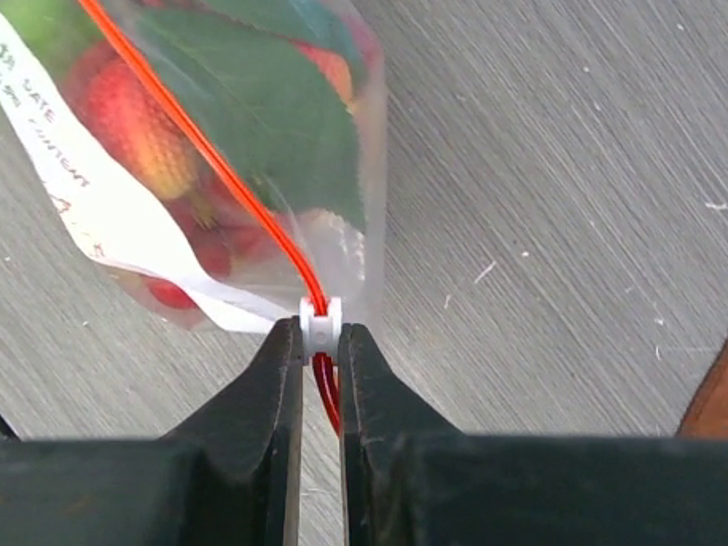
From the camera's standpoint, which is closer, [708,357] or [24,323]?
[24,323]

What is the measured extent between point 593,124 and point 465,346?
0.469ft

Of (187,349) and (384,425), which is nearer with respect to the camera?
(384,425)

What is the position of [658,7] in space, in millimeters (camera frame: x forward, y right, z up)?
(351, 164, 148)

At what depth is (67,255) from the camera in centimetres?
33.8

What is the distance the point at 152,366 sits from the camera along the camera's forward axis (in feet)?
1.134

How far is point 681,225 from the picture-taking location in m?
0.362

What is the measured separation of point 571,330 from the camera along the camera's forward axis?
36.2 centimetres

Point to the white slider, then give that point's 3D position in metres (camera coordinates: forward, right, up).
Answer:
(320, 327), at (0.136, -0.009, -0.012)

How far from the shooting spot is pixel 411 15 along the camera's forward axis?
1.120ft

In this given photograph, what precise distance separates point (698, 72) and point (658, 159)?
0.054m

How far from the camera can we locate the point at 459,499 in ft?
0.110

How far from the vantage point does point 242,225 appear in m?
0.162

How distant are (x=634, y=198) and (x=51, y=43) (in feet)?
1.012

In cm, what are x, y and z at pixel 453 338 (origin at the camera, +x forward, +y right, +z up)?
(35.7, 5.0, -3.7)

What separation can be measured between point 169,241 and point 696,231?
31.2cm

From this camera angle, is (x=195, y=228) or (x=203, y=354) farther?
(x=203, y=354)

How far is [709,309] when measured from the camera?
0.367m
